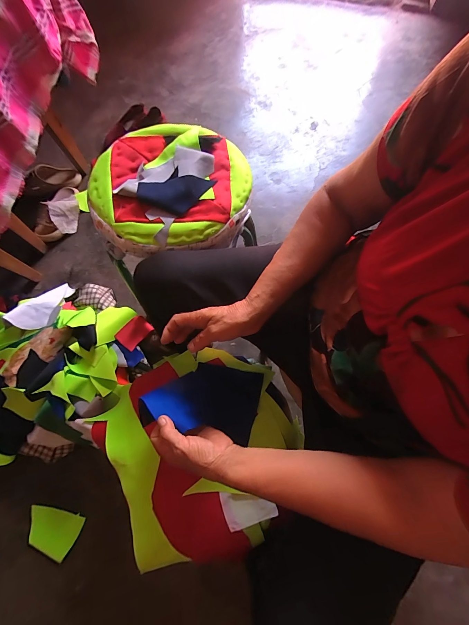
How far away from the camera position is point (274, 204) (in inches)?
40.43

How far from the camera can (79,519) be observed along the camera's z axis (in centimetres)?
70.6

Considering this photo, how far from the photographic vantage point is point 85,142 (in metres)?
1.306

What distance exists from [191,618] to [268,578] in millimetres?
437

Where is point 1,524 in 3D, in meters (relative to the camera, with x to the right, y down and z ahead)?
(-0.598, 0.543, 0.711)

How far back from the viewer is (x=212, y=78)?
1.335 metres

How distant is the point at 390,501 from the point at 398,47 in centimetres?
182.4

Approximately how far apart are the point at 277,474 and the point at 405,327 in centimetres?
22.0

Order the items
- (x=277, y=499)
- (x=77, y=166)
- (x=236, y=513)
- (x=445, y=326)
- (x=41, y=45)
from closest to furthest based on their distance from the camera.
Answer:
1. (x=445, y=326)
2. (x=277, y=499)
3. (x=236, y=513)
4. (x=41, y=45)
5. (x=77, y=166)

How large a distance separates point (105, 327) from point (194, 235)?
43.7 centimetres

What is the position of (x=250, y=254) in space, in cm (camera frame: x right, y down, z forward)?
(2.6, -9.5, 45.1)

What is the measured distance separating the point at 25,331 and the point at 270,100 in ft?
4.278

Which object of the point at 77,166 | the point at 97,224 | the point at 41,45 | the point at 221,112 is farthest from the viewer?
the point at 221,112

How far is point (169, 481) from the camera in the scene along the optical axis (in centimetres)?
45.8

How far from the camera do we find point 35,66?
0.644 metres

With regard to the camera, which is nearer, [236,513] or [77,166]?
[236,513]

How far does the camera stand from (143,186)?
1.582ft

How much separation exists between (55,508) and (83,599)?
0.683ft

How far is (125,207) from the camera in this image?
0.478 metres

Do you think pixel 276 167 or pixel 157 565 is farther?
pixel 276 167

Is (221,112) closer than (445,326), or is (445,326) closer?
(445,326)

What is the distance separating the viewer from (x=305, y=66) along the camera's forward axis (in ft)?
4.231

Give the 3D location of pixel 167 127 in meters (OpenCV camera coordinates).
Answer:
(-0.130, -0.362, 0.543)
